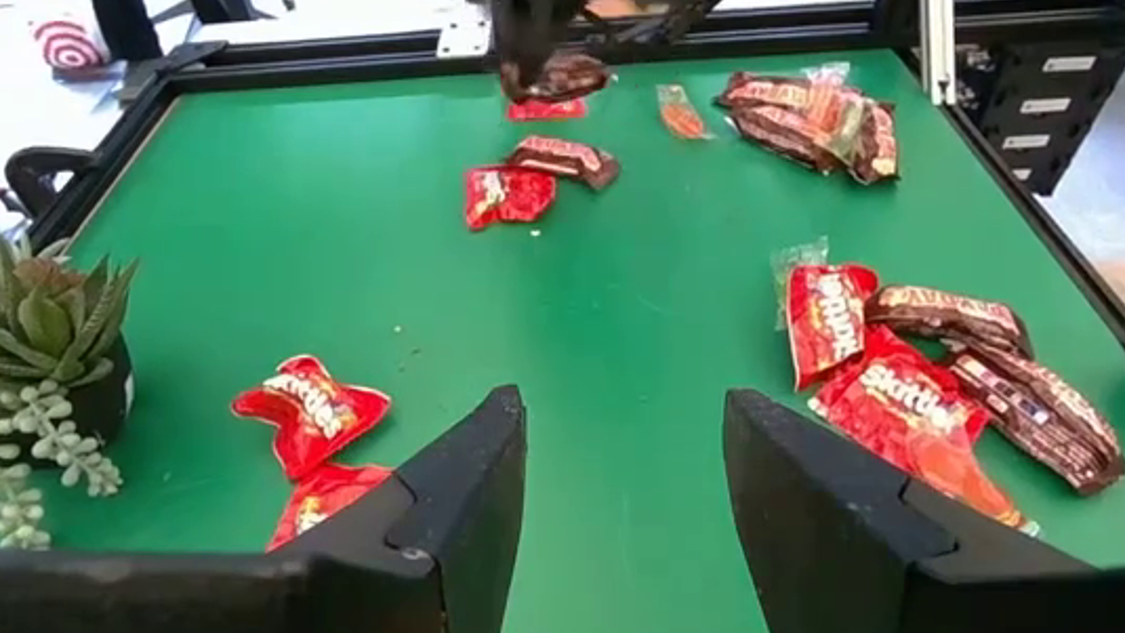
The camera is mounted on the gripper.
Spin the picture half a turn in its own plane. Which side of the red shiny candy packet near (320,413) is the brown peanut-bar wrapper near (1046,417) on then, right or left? left
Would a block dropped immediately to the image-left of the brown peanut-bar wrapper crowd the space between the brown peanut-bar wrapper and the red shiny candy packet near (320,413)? yes
